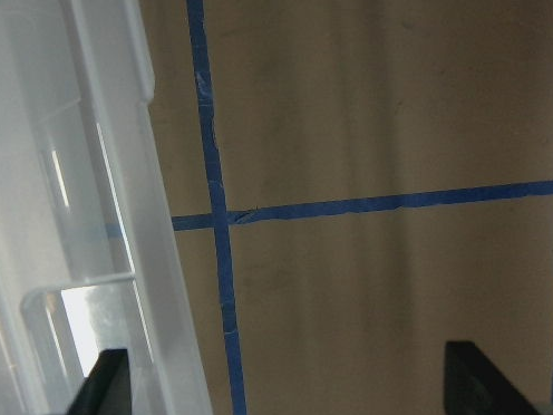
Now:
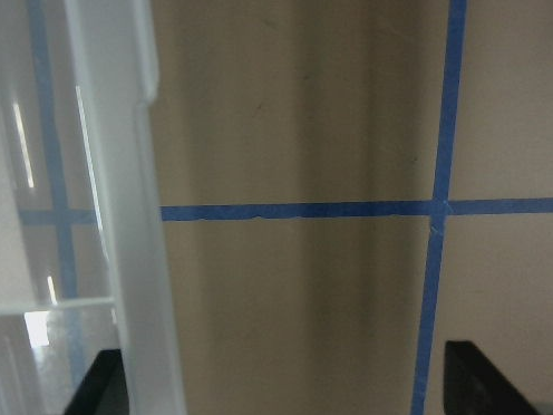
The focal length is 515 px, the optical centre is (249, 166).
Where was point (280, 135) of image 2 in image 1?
[420, 128]
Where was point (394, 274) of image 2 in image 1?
[531, 253]
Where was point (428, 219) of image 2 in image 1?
out of view
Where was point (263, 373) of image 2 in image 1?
[409, 358]
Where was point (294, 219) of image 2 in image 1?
[435, 206]
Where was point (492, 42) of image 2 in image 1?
out of view
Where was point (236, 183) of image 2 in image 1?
[381, 176]
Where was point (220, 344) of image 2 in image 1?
[368, 332]
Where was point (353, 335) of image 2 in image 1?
[495, 315]
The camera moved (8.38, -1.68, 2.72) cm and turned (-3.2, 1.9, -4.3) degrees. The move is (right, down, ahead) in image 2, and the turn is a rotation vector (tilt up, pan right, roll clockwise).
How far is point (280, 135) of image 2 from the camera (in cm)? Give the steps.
In image 1: (420, 128)
Lens distortion: small
Without the rotation = (420, 128) rotated by (3.2, -1.9, 4.3) degrees = (405, 112)
Parallax in x = 405 - 280 = 125 px
Pixels from centre = 405 - 249 = 156 px
Depth = (focal length * move right - pixels from centre * move ahead) / parallax = (515 * 8.38 - 156 * 2.72) / 125 = (4315.7 - 424.32) / 125 = 3891.38 / 125 = 31.1 cm
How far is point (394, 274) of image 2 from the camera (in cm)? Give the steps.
In image 1: (531, 253)
Lens distortion: small
Without the rotation = (531, 253) rotated by (3.2, -1.9, 4.3) degrees = (501, 242)
Parallax in x = 501 - 394 = 107 px
Pixels from centre = 501 - 249 = 252 px
Depth = (focal length * move right - pixels from centre * move ahead) / parallax = (515 * 8.38 - 252 * 2.72) / 107 = (4315.7 - 685.44) / 107 = 3630.26 / 107 = 33.9 cm
